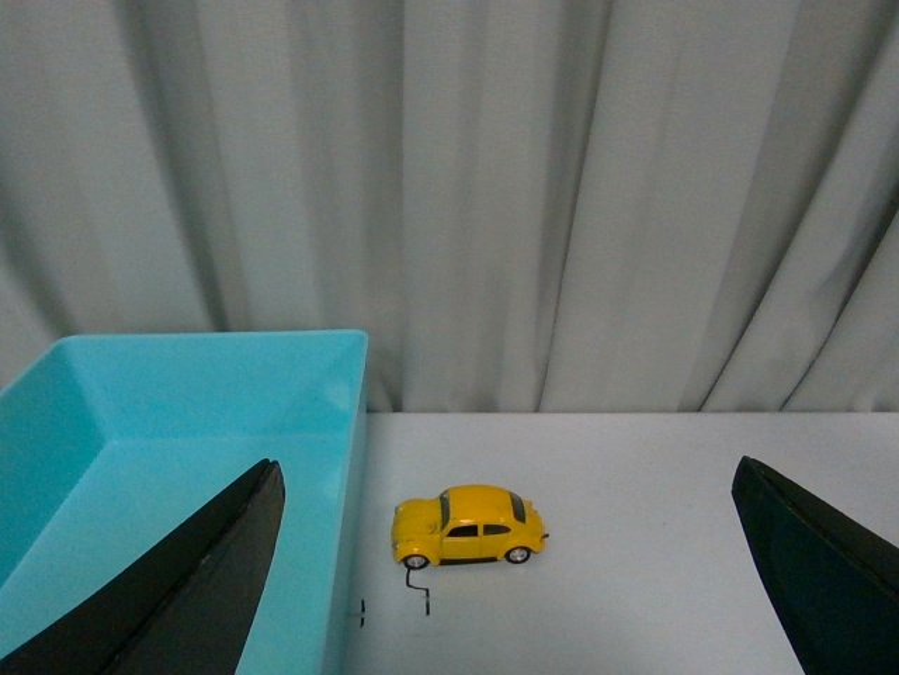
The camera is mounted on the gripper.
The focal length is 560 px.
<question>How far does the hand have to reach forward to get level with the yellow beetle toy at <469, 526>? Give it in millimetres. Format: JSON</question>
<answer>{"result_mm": 185}</answer>
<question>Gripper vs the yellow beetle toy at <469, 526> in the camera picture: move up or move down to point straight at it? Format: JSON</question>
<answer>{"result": "down"}</answer>
